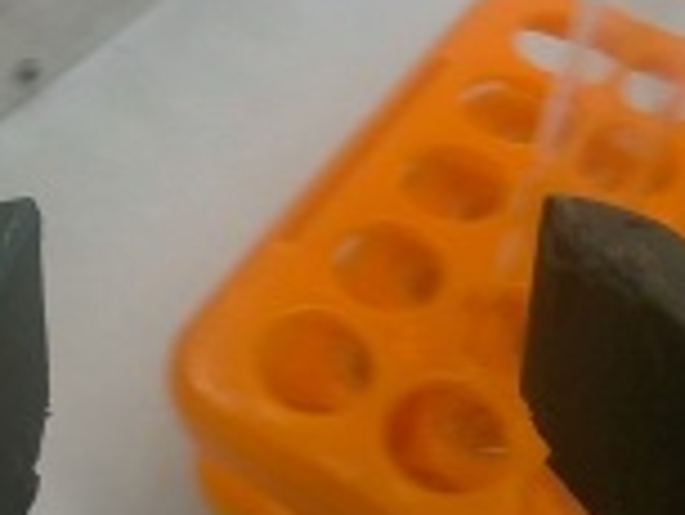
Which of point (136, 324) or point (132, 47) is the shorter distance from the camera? point (136, 324)
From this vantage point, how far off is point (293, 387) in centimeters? 15.1
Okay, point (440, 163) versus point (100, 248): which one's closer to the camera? point (440, 163)
